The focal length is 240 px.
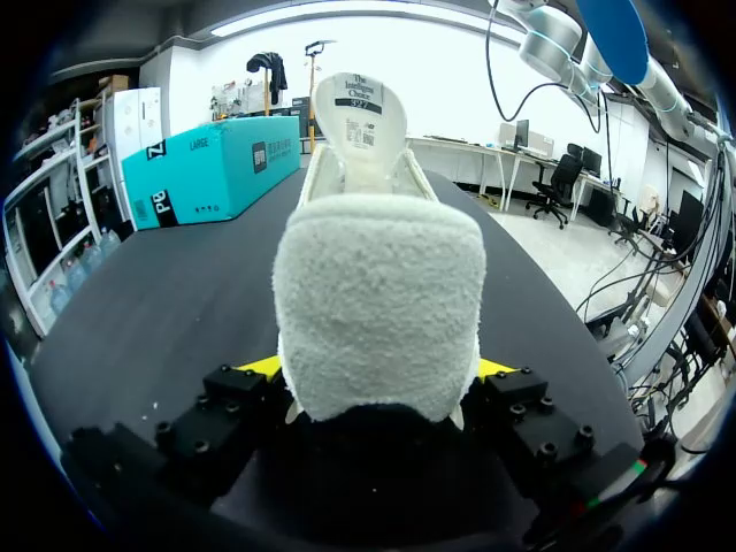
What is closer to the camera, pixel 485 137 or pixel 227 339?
pixel 227 339

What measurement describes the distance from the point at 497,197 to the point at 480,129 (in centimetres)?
100.3

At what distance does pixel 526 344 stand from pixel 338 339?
162 mm

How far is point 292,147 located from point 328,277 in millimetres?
629

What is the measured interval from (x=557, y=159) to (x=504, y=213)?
5.621ft

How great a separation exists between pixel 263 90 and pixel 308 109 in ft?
2.06

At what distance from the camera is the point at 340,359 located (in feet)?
0.18

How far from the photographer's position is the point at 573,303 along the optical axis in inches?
50.37

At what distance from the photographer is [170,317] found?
15.7cm

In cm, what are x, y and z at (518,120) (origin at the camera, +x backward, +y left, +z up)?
(-248.6, -204.4, 212.8)

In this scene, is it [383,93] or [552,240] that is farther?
[552,240]

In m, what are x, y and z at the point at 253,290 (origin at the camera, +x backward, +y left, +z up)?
(-0.195, 0.106, -0.018)

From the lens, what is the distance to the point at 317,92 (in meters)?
0.12

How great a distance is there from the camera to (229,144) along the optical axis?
27.5cm

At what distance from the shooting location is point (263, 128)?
14.76 inches

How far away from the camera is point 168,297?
178 mm

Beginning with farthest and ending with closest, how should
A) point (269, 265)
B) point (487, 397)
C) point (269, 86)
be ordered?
point (269, 86), point (269, 265), point (487, 397)

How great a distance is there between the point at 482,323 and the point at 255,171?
16.73 inches

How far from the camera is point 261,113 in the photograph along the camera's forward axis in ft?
6.79

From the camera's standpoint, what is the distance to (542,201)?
9.410 feet

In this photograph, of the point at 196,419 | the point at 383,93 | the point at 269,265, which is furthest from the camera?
the point at 269,265

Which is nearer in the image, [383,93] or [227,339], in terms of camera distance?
[383,93]

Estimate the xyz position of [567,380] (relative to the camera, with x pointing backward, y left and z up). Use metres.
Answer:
(-0.119, -0.140, -0.079)
